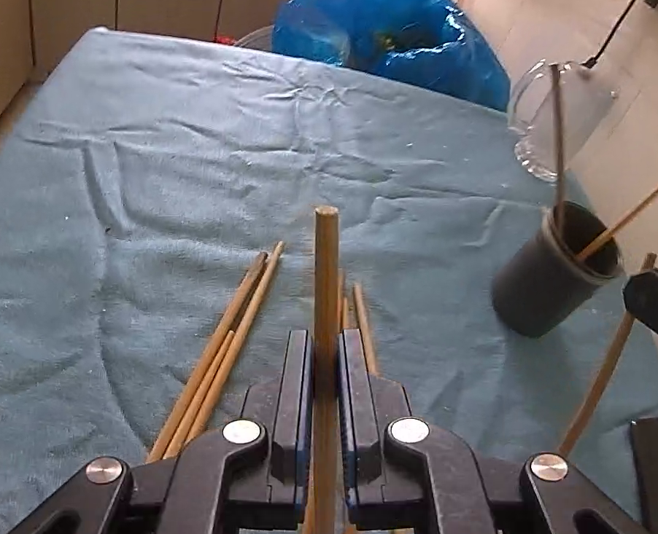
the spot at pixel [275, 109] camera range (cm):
46
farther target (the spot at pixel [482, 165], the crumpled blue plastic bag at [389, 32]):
crumpled blue plastic bag at [389, 32]
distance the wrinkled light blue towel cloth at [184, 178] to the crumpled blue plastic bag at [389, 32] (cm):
61
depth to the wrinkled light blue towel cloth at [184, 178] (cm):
37
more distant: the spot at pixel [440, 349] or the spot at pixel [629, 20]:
spot at pixel [629, 20]
